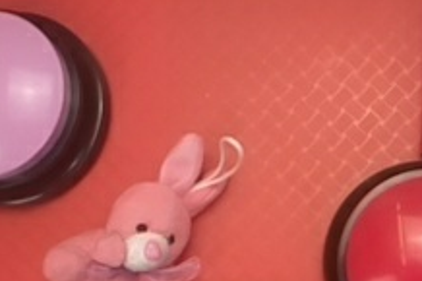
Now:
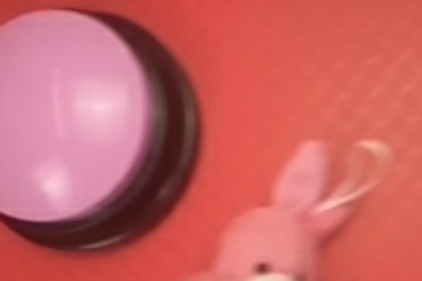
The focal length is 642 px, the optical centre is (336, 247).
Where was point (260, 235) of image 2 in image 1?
[144, 203]
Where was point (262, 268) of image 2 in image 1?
[141, 227]
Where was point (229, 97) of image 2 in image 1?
[135, 93]
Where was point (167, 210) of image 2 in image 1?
[76, 178]
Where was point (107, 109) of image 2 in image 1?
[34, 94]
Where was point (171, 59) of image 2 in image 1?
[90, 57]
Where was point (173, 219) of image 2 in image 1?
[80, 187]
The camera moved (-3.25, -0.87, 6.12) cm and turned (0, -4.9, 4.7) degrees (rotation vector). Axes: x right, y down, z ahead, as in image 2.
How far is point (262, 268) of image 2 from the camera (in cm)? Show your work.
Same point in image 1: (141, 227)
Lens distortion: small
Corrected for the turn = (141, 227) rotated by (0, 4.9, -4.7) degrees = (199, 241)
Shift in x = 199 - 262 = -63 px
Pixels from centre = 199 - 336 = -137 px
Depth = (focal length * move right - pixels from centre * move ahead) / shift = (642 * (-3.25) - (-137) * 6.12) / (-63) = (-2086.5 - (-838.44)) / (-63) = -1248.06 / (-63) = 19.8 cm
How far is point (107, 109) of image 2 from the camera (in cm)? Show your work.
Same point in image 1: (34, 94)
Lens distortion: too large to triangulate
Depth: about 20.2 cm
